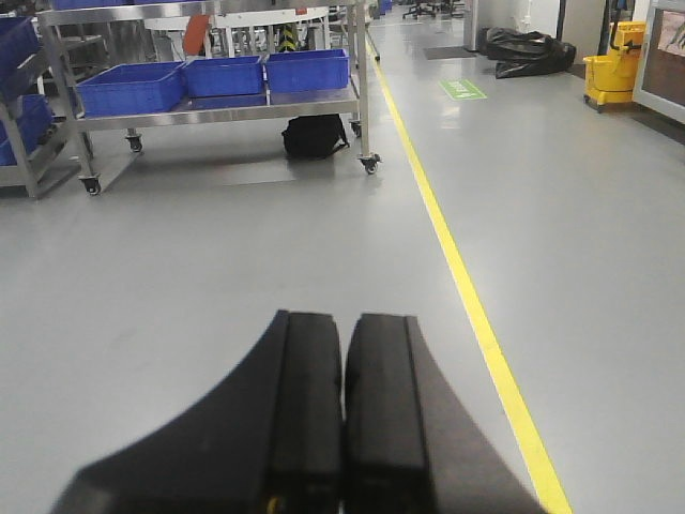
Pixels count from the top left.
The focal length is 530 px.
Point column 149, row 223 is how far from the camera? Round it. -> around 2.4 meters
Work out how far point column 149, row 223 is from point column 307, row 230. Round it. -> around 0.7 meters
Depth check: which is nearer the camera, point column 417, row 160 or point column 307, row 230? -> point column 307, row 230
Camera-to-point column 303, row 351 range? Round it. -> around 0.1 meters
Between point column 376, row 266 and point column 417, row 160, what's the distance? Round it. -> around 1.2 meters
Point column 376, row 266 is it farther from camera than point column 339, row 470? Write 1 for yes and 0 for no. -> 1
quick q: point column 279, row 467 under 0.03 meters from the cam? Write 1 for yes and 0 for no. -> 0
